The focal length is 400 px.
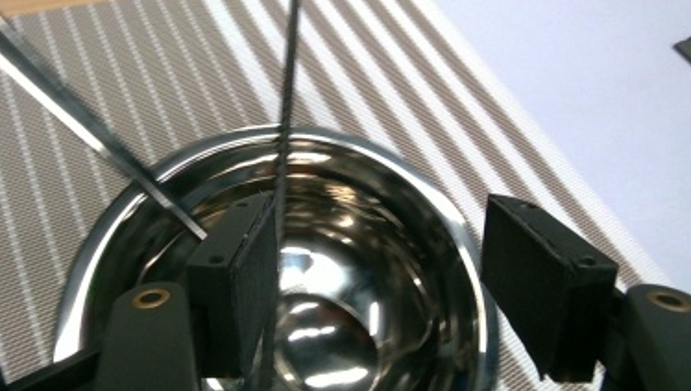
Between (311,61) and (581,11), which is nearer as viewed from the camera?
(311,61)

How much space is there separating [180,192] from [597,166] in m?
0.24

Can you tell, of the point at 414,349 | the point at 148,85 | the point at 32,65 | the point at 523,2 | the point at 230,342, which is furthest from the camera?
the point at 523,2

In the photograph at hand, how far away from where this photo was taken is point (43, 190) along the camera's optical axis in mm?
184

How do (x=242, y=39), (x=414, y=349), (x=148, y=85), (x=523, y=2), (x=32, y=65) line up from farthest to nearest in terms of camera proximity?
(x=523, y=2), (x=242, y=39), (x=148, y=85), (x=414, y=349), (x=32, y=65)

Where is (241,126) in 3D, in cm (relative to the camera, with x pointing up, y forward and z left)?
(3.7, 21.7, 5.6)

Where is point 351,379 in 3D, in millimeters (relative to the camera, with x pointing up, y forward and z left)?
(-68, 147, -2)

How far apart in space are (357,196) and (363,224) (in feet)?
0.04

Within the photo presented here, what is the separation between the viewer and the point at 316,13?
0.27 meters

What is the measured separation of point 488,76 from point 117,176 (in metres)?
0.23

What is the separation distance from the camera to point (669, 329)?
5.8cm

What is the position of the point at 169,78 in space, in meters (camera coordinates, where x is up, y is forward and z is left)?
(0.065, 0.224, 0.099)

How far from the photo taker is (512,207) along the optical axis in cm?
9.1

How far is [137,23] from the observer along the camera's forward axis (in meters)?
0.24

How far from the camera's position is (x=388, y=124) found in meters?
0.23

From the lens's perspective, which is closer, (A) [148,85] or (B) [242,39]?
(A) [148,85]

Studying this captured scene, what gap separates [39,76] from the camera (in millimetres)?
121

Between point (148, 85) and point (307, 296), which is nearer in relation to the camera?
point (307, 296)

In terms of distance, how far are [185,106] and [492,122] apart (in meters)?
0.18

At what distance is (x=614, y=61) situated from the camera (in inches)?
11.59

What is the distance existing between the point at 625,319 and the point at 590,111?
9.62 inches

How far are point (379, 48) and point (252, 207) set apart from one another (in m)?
0.20

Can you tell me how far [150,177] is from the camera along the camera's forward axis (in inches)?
5.31
